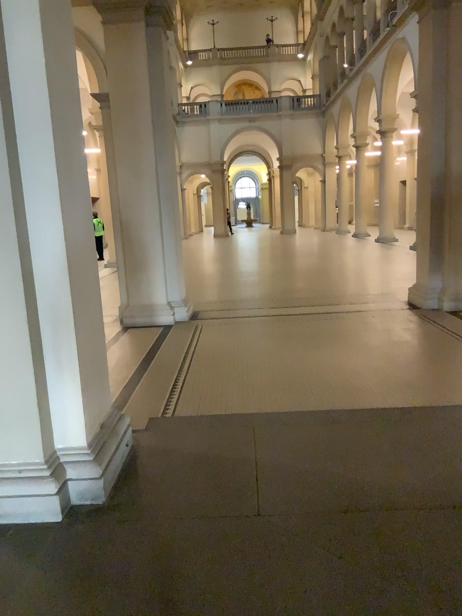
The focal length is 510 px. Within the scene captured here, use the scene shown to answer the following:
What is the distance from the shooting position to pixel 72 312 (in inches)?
108

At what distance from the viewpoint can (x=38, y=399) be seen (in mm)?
2623

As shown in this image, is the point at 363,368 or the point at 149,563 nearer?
the point at 149,563

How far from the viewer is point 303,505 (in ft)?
8.57

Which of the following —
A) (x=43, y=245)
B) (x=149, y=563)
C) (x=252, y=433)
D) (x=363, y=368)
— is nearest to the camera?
(x=149, y=563)

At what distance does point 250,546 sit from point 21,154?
2.10m

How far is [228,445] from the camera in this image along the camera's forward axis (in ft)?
11.0

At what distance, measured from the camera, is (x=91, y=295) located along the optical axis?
2.95 m

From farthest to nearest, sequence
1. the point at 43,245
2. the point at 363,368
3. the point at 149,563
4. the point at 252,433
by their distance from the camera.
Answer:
the point at 363,368 → the point at 252,433 → the point at 43,245 → the point at 149,563

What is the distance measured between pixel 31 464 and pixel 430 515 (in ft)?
6.64

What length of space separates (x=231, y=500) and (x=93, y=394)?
38.5 inches

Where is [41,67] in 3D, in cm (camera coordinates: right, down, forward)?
(-90, -111, 242)

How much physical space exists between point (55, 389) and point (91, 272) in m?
0.69

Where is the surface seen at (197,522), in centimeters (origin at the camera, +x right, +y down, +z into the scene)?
(-16, 109, 251)

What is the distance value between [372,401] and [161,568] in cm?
229

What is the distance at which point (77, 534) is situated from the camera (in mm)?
2482

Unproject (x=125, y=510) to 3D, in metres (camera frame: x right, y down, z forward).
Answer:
(-0.55, 1.09, 2.66)

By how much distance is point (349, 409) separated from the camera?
152 inches

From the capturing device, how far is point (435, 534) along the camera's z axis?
2332mm

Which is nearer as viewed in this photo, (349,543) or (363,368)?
(349,543)

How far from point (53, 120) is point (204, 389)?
2.60 meters

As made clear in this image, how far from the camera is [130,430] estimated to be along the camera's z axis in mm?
3557
